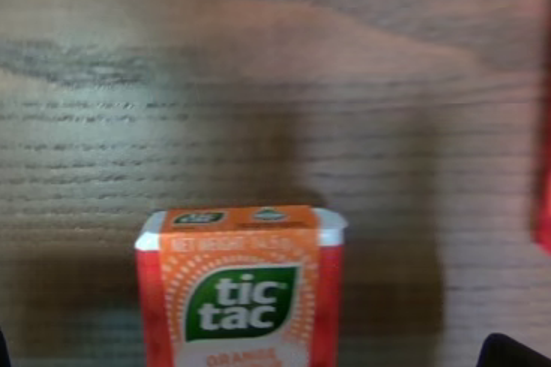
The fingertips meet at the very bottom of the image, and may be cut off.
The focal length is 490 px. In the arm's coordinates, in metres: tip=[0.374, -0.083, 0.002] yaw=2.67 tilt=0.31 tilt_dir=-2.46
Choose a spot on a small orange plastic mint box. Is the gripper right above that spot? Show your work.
Small orange plastic mint box: pixel (243, 319)
Going straight down, the gripper lands at: (233, 362)
Offset right in the image ≈ 0.001 m
Offset up in the image ≈ 0.011 m
Image right, in the arm's axes = (cos(yaw), sin(yaw)) = (cos(2.67), sin(2.67)) = (-0.891, 0.454)
Image up, in the arm's axes = (-sin(yaw), cos(yaw)) = (-0.454, -0.891)
Move = offset right × image right + offset up × image up = 0.001 × (-0.891, 0.454) + 0.011 × (-0.454, -0.891) = (-0.006, -0.009) m
New position = tip + move = (0.374, -0.083) + (-0.006, -0.009) = (0.368, -0.092) m
Length of the move = √((-0.006)² + (-0.009)²) = 0.011 m
Lined up (within 0.02 m)? 0.011 < 0.02, so yes
